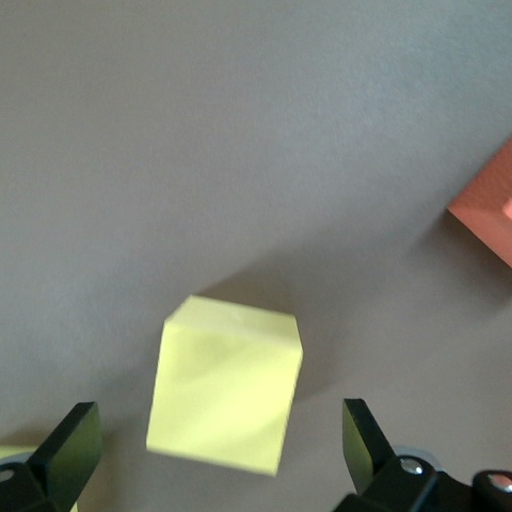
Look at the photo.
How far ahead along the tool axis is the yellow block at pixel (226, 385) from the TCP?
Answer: roughly 0.018 m
